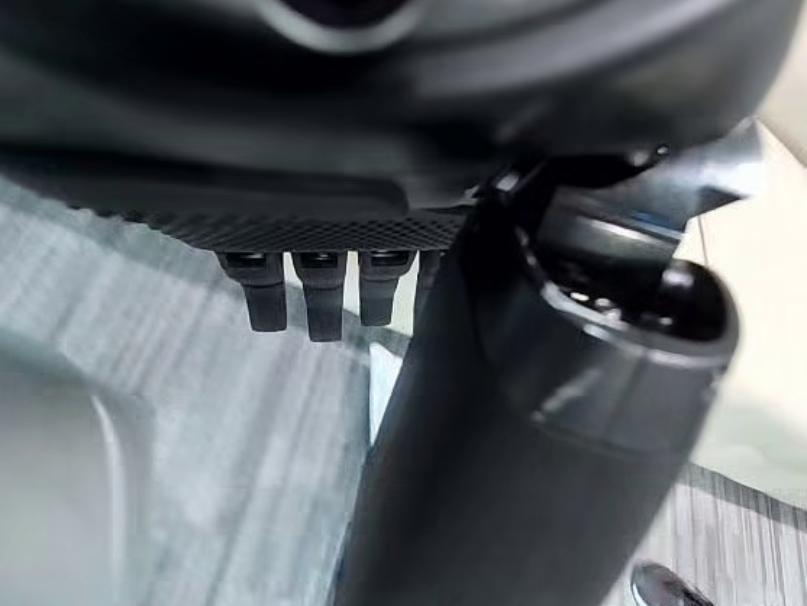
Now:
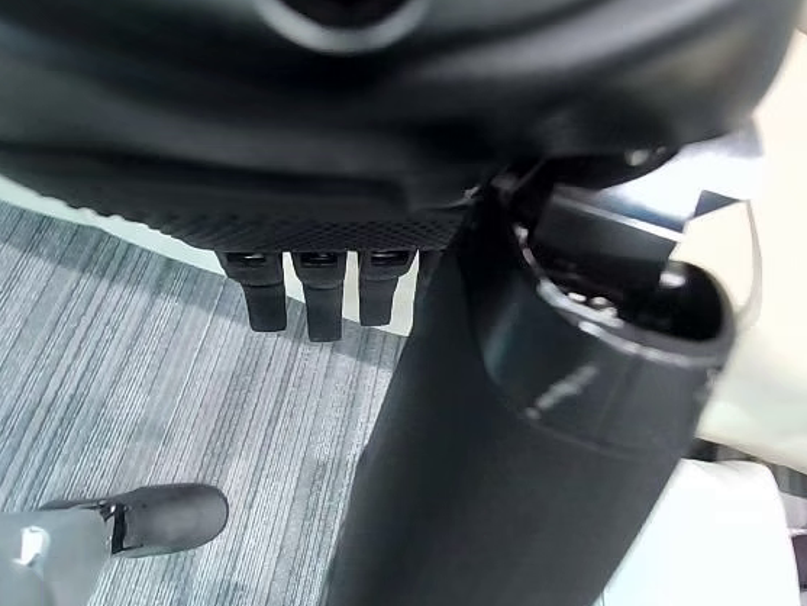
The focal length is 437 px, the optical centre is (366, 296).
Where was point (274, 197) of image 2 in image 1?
on the gripper
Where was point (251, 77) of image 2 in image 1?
on the gripper
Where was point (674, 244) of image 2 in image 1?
on the gripper
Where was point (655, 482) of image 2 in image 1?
on the gripper
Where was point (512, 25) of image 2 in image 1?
on the gripper
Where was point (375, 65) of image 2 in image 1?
on the gripper
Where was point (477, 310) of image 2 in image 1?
on the gripper
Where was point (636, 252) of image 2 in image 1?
on the gripper
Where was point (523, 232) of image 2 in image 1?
on the gripper
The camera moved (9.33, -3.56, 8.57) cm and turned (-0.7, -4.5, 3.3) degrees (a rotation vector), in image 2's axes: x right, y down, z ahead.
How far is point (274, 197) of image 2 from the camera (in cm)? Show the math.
In image 1: it moves with the camera, so can't triangulate
Depth ≈ 6.5 cm
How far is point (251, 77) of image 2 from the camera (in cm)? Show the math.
In image 1: it moves with the camera, so can't triangulate
Depth ≈ 4.8 cm
